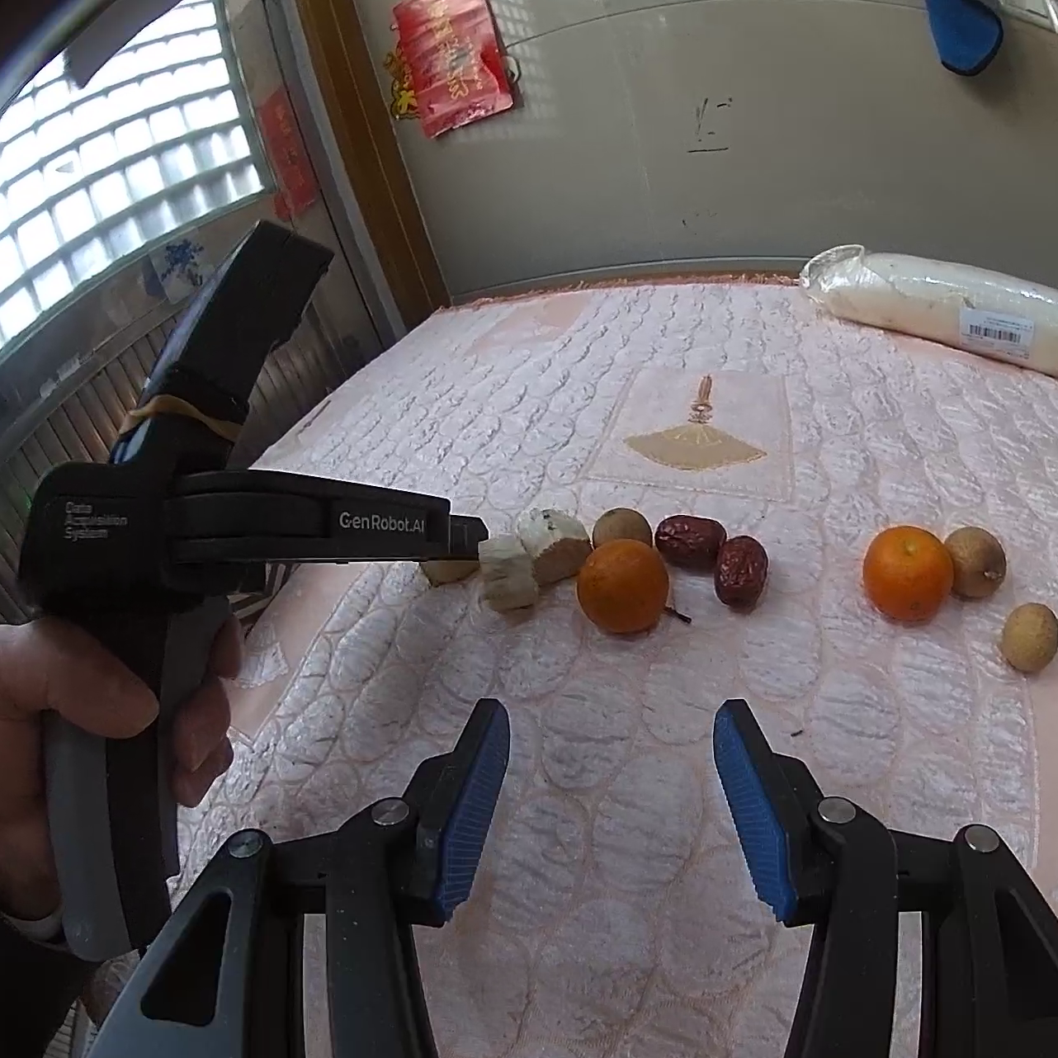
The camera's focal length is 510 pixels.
(1) So in this shot, is the small brown fruit at (977, 554) right or left of the orange at (624, 577)?
Options: right | left
Solution: right
(2) Taking the small brown fruit at (977, 554) as the fixed target, in which direction, right or left, must the white chunk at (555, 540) travel within the frame?
Options: right | left
Solution: right
(3) I need to know whether the orange at (624, 577) is too wide for fingers that open to 20mm. Is it?
Options: Yes | No
Solution: Yes
(4) Based on the photo, is the white chunk too wide to grip with fingers that open to 40mm?
Options: No | Yes
Solution: No
